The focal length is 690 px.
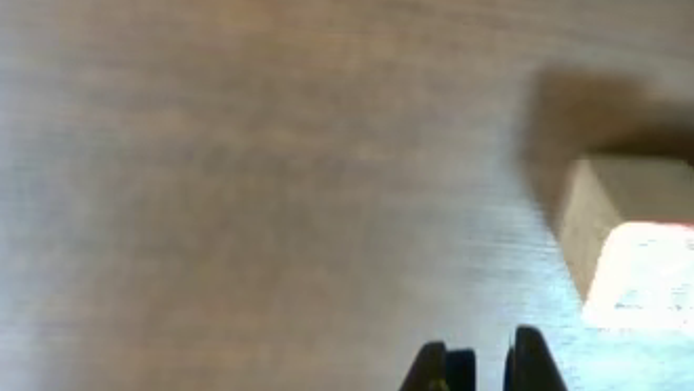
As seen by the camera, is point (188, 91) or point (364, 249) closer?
point (188, 91)

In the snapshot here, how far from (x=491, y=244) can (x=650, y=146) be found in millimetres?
50

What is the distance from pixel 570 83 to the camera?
0.518 feet

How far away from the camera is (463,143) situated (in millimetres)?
167

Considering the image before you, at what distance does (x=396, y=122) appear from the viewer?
6.45 inches

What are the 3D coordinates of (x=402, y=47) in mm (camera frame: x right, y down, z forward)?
(13, -34, 154)

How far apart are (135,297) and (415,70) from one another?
0.095 metres

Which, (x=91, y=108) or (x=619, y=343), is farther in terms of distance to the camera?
(x=619, y=343)

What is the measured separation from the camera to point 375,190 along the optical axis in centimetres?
17.4

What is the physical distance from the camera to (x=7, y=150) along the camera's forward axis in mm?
168

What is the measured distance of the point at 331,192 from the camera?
174 mm

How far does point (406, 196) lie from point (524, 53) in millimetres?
47

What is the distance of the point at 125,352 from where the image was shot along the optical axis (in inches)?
7.91

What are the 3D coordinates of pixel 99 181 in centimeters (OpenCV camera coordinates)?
(-5.7, -0.4, 17.3)

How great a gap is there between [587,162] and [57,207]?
0.129 m

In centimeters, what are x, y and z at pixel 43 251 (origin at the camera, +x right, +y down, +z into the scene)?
(-7.3, 1.3, 18.3)

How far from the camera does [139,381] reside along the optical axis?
0.678 feet

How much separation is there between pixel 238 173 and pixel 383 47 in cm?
4.7

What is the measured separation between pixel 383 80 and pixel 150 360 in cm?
10.4

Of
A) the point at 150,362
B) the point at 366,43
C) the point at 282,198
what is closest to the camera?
the point at 366,43

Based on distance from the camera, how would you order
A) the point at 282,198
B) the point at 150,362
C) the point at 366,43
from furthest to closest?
the point at 150,362 > the point at 282,198 > the point at 366,43

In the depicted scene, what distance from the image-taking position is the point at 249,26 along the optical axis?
152 millimetres
